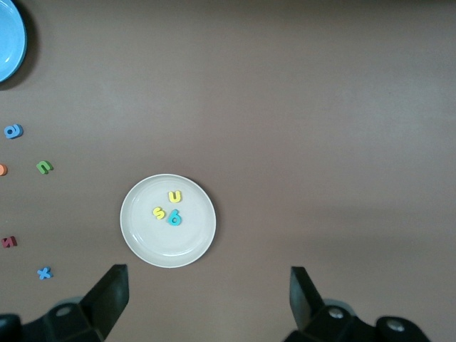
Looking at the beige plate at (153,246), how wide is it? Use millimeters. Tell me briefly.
About 199 mm.
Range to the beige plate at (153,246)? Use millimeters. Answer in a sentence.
The beige plate at (153,246) sits about 592 mm away.
